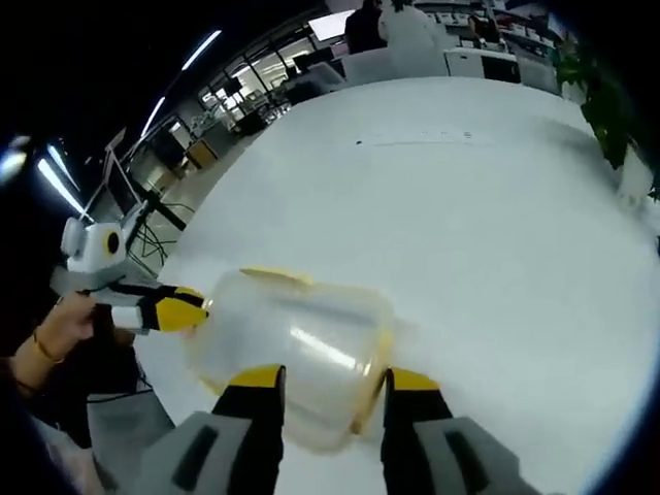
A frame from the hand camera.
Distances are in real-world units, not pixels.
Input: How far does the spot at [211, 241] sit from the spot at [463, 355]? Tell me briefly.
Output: 18.3 inches
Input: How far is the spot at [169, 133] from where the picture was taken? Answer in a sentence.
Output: It's roughly 124.3 inches from the lens.
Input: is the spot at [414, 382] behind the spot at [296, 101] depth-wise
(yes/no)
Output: No
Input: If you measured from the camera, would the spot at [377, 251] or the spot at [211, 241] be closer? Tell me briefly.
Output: The spot at [377, 251], I think.
